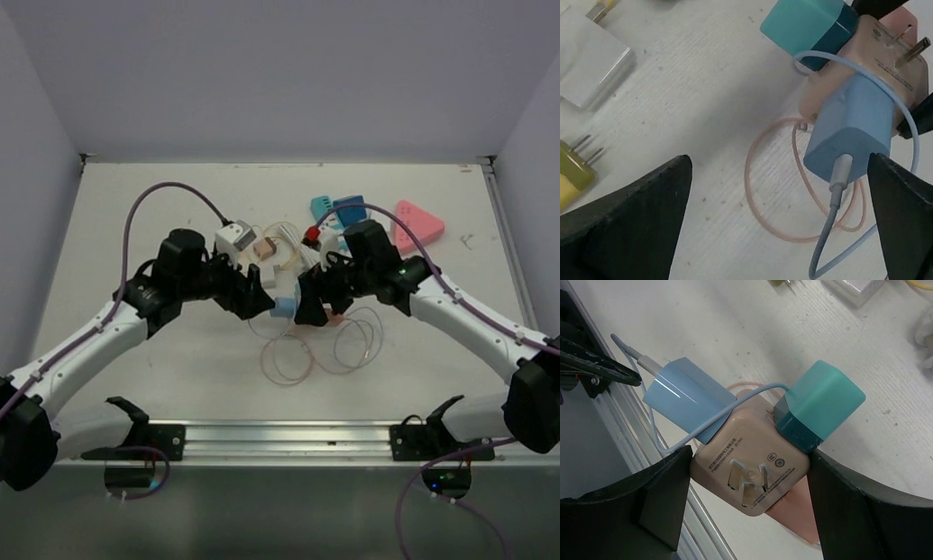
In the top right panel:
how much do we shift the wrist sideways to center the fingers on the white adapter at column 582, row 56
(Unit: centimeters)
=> left 14.6 centimeters
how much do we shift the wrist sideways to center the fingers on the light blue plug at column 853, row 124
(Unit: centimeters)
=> right 3.1 centimeters
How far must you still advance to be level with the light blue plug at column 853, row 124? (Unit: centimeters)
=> 1.2 centimeters
